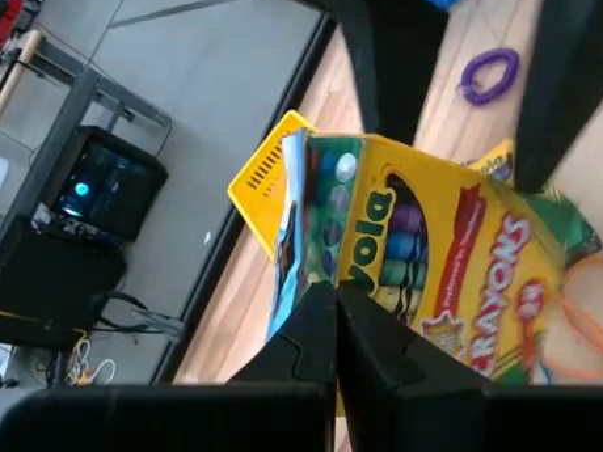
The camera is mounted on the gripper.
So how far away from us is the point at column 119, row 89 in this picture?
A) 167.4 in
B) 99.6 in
B
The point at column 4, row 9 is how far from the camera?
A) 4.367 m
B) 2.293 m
B
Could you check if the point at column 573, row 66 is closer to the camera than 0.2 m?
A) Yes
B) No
A
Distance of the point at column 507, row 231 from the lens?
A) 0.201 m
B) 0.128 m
B
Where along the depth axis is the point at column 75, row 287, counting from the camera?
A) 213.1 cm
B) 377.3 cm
A
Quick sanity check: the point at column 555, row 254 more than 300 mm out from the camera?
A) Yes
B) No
B
